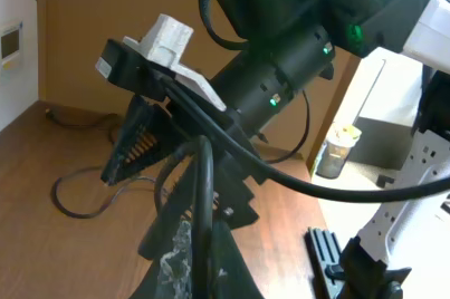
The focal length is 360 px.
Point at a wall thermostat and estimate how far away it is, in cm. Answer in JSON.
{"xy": [3, 38], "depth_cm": 79.8}
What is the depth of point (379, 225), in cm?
50.0
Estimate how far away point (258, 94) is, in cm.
26.5
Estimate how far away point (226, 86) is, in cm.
26.8
